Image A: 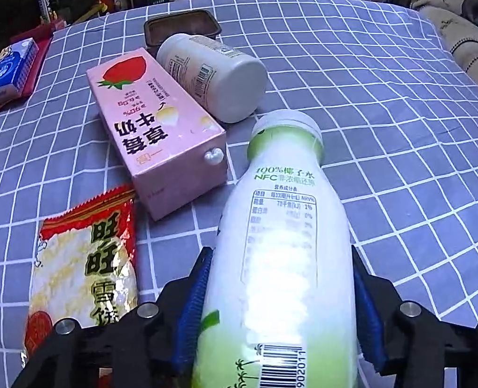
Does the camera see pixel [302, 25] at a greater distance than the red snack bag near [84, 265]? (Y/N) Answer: Y.
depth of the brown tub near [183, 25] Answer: 235 mm.
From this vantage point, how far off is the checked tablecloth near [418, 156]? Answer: 173 mm.
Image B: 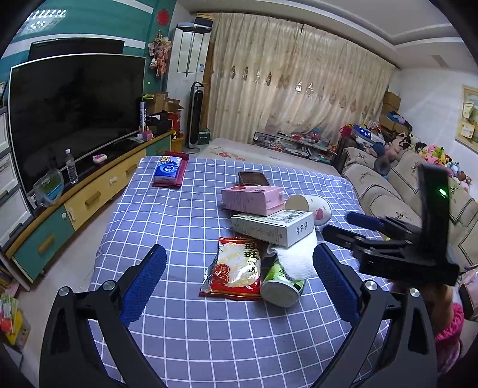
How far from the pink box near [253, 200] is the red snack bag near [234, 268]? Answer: 112 mm.
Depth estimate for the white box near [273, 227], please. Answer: 237 mm.
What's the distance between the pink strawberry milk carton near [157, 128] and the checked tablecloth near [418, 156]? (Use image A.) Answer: 169 mm.
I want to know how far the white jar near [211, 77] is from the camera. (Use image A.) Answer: 161 mm.
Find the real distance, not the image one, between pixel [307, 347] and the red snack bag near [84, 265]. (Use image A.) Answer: 105 mm.
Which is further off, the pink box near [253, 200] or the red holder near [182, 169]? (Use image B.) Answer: The red holder.
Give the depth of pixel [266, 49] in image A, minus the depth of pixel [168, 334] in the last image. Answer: 97 mm.
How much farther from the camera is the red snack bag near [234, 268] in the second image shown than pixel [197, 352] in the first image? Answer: 169 mm.
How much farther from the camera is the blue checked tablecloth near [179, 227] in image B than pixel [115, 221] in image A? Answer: 172 mm.
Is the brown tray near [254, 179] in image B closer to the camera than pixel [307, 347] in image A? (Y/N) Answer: N.
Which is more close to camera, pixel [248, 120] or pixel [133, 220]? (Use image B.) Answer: Pixel [133, 220].
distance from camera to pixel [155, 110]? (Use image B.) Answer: 1681 mm.
